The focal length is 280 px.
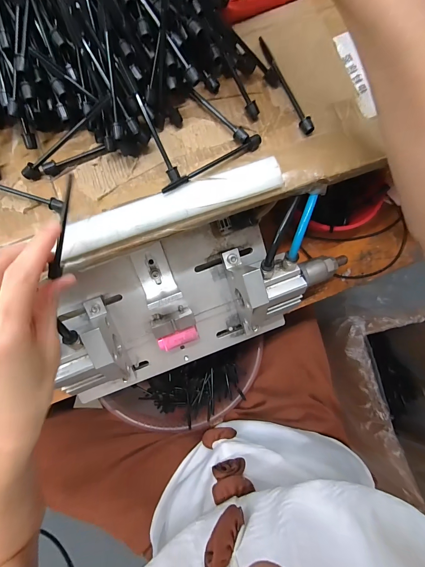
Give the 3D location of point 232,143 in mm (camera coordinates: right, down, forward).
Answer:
(17, -127, 258)

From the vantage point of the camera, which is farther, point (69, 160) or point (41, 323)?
point (69, 160)

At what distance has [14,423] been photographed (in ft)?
0.566

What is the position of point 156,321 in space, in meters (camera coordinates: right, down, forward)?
(-0.069, 0.047, 0.331)

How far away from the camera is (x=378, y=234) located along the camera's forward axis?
0.421m

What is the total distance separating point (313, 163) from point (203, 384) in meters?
0.417

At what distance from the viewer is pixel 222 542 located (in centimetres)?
21.9

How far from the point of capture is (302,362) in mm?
518

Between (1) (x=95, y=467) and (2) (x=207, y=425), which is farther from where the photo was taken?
(2) (x=207, y=425)

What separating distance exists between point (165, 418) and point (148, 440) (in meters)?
0.061

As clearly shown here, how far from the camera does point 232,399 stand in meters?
0.536

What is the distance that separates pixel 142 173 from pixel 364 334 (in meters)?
0.636

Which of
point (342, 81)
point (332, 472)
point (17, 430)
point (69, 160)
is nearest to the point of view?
point (17, 430)

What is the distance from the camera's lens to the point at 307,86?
0.898 ft

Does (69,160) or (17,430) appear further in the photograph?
(69,160)

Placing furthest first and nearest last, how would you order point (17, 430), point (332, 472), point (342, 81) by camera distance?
point (332, 472)
point (342, 81)
point (17, 430)

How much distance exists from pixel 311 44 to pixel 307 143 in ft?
0.323

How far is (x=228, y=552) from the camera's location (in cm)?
21.9

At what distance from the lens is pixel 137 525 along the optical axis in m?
0.400

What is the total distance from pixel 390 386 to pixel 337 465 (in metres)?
0.723

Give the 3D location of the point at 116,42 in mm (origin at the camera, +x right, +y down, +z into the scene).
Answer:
(-75, -185, 213)

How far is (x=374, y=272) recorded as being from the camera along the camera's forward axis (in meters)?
0.413

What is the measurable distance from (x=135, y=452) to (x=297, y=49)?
579 millimetres
